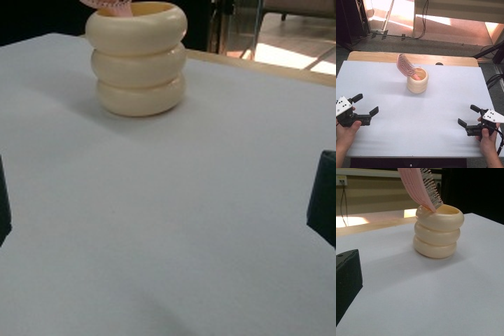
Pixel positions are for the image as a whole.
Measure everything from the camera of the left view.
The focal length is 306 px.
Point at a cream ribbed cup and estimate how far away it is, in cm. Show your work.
Location: (140, 58)
Edges: (91, 59), (185, 59)
Span in pixels = 185 - 91 = 94 px
True span ≈ 9.6 cm
Depth = focal length · true span / span in pixels = 306 · 9.6 / 94 = 31.3 cm
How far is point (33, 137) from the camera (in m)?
0.312
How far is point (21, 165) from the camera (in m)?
0.272
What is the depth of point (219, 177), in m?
0.240
